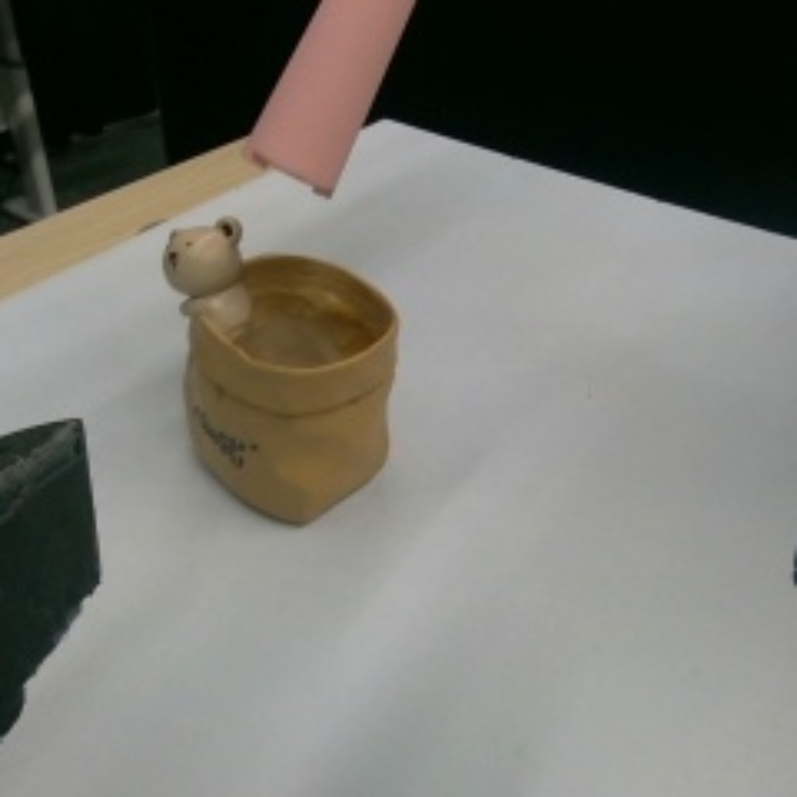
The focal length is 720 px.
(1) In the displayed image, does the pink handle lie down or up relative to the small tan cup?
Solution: up
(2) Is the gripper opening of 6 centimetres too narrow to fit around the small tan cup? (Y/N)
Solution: Y
